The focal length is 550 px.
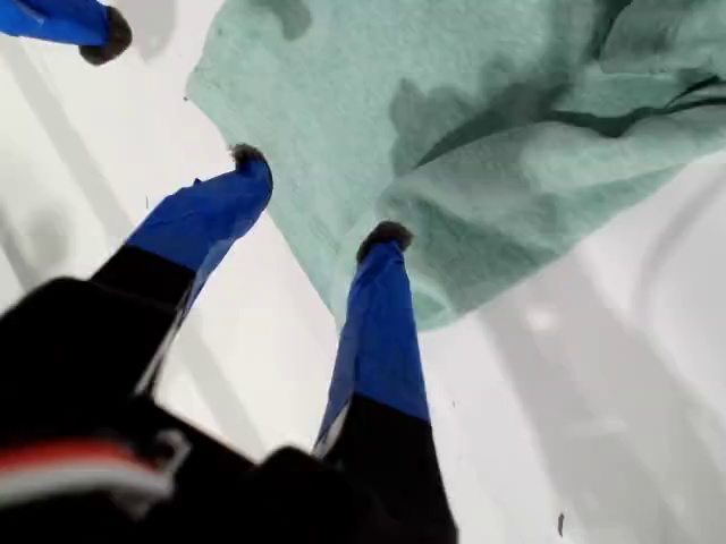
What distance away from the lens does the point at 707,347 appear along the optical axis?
0.700ft

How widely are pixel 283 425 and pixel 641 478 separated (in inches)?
8.10

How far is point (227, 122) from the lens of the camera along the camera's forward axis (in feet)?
1.05

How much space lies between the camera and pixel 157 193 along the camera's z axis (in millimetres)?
369

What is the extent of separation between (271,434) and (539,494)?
173 mm

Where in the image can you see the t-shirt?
(478, 91)

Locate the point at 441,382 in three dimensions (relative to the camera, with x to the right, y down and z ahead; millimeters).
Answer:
(42, 56, 283)

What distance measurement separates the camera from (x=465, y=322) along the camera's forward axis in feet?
0.88

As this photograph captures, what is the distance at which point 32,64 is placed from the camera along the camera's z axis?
41.3 cm

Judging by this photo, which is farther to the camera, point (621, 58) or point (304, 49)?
point (304, 49)

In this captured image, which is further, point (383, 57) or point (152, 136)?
point (152, 136)

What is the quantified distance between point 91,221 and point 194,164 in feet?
0.41

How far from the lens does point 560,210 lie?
225 mm

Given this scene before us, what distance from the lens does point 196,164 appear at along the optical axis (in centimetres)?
34.2

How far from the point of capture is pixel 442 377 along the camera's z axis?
11.09 inches

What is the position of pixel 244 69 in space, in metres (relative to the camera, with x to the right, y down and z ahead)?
(-0.062, -0.110, 0.302)

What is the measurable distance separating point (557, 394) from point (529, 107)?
12.6 centimetres

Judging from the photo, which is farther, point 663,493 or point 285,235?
point 285,235
